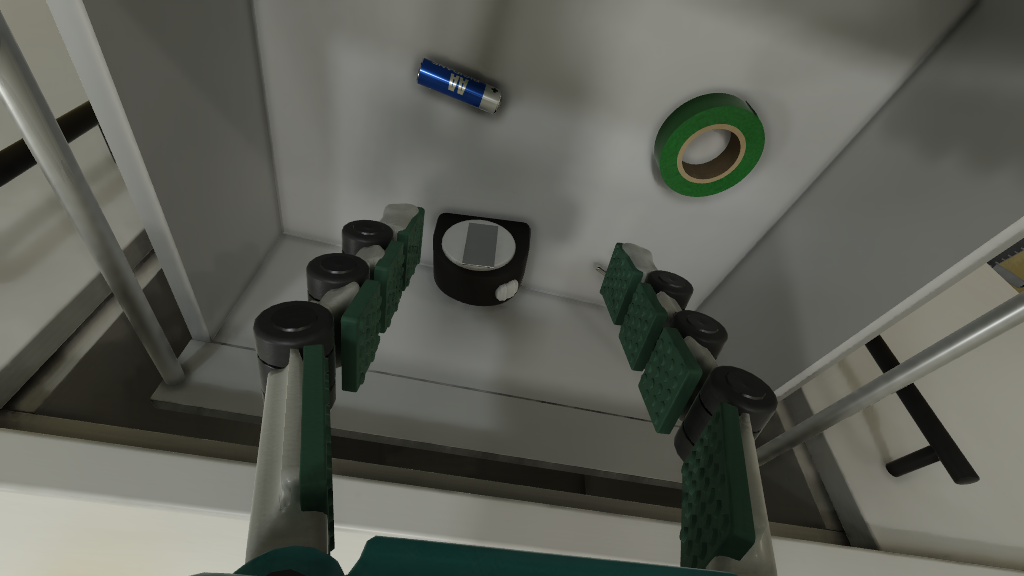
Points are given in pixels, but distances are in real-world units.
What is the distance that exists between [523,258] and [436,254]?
0.062 meters

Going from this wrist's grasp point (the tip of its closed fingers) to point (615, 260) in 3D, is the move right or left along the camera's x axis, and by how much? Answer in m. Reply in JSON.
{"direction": "right", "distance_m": 0.037}

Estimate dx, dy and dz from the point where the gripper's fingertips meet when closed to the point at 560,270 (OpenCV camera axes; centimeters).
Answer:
(4.0, -0.9, 22.4)

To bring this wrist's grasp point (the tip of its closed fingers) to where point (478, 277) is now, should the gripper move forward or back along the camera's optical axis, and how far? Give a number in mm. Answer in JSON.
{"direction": "forward", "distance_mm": 141}

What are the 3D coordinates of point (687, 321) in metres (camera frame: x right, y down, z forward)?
(0.048, 0.009, 0.117)

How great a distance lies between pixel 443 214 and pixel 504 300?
8.4 cm

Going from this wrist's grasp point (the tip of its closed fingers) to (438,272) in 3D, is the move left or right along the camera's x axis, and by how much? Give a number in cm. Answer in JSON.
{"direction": "left", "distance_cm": 5.4}

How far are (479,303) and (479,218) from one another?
6.9 centimetres

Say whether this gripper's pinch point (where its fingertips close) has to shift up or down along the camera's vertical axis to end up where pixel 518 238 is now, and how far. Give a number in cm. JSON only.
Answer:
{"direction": "up", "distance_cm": 3.1}

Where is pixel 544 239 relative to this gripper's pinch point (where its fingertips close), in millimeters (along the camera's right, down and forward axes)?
(25, -34, 200)

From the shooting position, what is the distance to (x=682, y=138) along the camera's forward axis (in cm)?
26.3

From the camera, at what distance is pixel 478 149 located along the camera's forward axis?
0.295 metres

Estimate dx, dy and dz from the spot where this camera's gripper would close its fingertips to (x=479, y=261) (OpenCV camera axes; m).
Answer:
(-0.024, -0.012, 0.144)

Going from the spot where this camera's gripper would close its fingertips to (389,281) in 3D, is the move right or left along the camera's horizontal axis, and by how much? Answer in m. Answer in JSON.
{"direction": "left", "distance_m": 0.036}

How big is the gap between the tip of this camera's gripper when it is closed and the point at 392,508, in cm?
12.0

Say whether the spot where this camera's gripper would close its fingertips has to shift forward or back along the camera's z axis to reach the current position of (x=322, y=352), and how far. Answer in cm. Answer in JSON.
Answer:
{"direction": "back", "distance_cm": 6.7}

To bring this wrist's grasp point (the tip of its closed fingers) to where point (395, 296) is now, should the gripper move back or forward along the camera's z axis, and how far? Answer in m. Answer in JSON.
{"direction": "back", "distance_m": 0.023}

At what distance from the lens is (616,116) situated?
0.900ft

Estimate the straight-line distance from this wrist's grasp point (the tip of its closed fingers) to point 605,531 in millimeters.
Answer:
140

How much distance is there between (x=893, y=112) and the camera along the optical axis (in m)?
0.255
